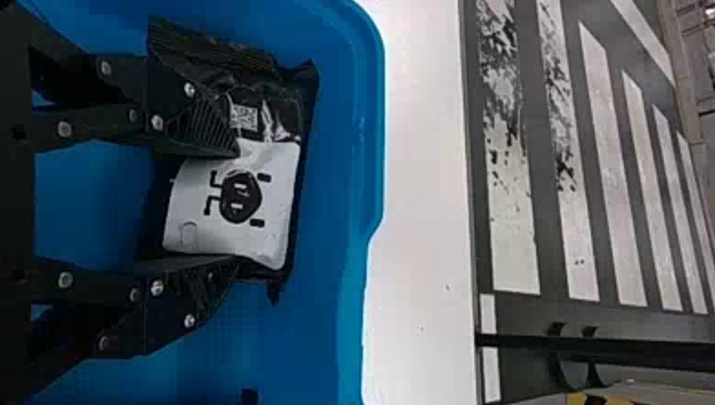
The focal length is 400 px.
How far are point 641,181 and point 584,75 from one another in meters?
1.16

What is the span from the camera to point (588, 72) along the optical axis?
3.07 meters

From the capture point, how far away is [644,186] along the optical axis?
135.65 inches

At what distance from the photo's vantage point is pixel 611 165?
3.00m

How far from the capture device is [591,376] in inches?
81.24

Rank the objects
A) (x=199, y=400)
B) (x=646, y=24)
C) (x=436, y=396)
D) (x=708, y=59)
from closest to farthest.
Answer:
(x=199, y=400)
(x=436, y=396)
(x=646, y=24)
(x=708, y=59)

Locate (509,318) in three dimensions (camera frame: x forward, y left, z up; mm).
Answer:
(1720, -668, -509)

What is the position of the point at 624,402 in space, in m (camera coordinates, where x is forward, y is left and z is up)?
(1.757, -1.212, -0.908)

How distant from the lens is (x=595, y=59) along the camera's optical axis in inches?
127.92

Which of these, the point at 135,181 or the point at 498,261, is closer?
the point at 135,181

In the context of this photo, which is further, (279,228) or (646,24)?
(646,24)

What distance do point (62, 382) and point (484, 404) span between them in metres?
1.63

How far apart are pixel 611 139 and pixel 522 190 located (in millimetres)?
1682

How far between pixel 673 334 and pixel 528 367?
233.1 centimetres

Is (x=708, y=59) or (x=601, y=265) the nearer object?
(x=601, y=265)

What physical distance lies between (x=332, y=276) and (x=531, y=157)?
222.0 centimetres

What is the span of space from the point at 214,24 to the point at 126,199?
0.326ft

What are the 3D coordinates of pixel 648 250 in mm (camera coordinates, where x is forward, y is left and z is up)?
(3141, -2359, -393)

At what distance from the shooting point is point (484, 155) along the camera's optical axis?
1852 millimetres

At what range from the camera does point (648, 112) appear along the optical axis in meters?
4.04

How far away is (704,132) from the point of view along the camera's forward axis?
5.01 metres

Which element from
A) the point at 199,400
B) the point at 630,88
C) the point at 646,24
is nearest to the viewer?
the point at 199,400

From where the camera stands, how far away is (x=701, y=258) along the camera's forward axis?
13.969 ft
